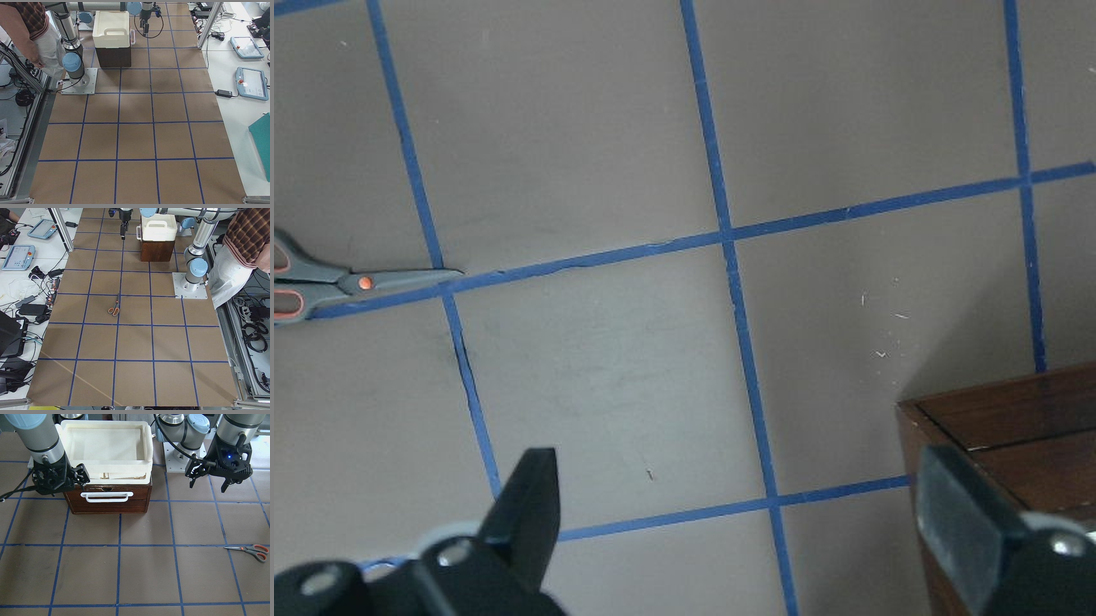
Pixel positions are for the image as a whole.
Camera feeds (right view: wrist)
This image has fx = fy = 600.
> Estimate the true distance between the box at pixel (1019, 436) and the spot at (787, 264). No need to be exact.
About 21 centimetres.
> Need to know if the spot at (534, 248) is further from the camera than the box at pixel (1019, 436).
Yep.
> Let me know the depth of the spot at (922, 457). No need to be exact.
About 14 centimetres.
> Tell me the distance between the camera and the spot at (787, 264). No need to be exact.
About 49 centimetres.
> What's the depth to the spot at (327, 545)? No need to be exact.
About 55 centimetres.
> If you measured straight from the spot at (818, 151) to the spot at (327, 545) with a ruler, what would you get? No need to be exact.
About 56 centimetres.
